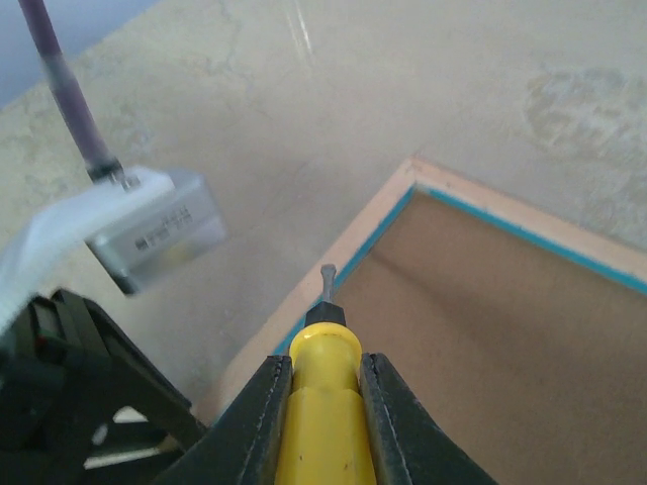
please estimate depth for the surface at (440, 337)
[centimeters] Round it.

It's about 19 centimeters away.

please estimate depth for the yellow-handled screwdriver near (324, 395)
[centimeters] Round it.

It's about 8 centimeters away.

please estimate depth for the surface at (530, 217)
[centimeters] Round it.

It's about 21 centimeters away.

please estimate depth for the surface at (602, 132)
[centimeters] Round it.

It's about 23 centimeters away.

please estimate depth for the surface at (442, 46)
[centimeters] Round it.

It's about 31 centimeters away.

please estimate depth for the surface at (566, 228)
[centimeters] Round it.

It's about 21 centimeters away.

